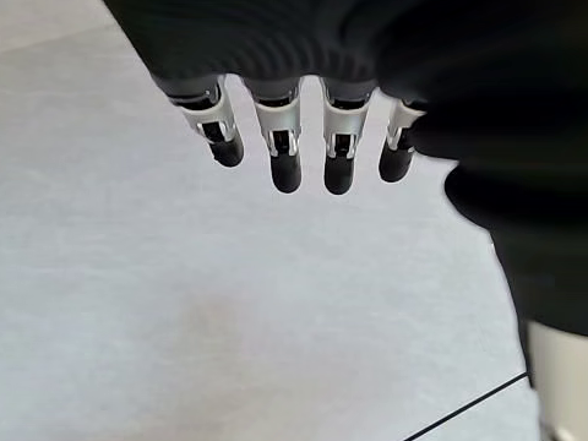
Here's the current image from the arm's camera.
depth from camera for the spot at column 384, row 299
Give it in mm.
Approximately 605 mm.

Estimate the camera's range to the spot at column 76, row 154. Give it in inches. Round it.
28 in.

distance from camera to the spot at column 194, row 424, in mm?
521 mm from the camera.

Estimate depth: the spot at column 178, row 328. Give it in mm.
The spot at column 178, row 328 sits about 580 mm away.

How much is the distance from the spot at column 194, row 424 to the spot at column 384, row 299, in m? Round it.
Somewhere around 0.33 m.

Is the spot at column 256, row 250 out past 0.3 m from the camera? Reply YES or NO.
YES.

